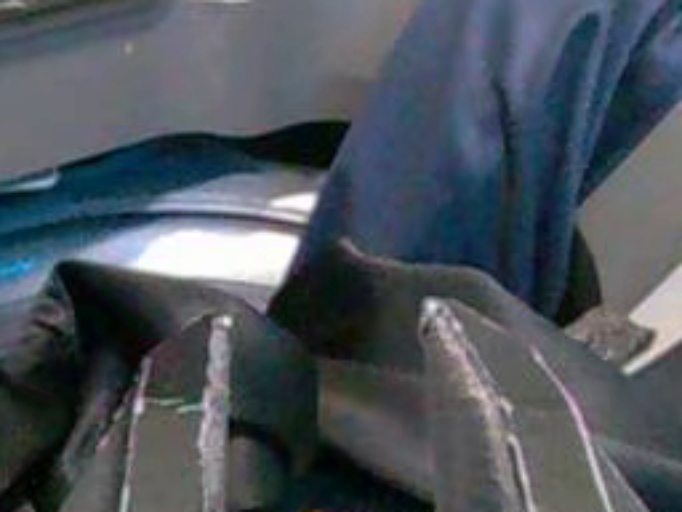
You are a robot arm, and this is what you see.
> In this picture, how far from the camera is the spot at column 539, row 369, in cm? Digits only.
9
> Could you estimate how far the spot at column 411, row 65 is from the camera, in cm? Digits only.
40
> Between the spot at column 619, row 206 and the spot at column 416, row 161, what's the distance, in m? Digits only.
0.07
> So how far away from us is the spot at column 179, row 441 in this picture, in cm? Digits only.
8
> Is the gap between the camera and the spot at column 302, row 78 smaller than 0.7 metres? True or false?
true
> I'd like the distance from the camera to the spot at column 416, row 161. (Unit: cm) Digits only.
39
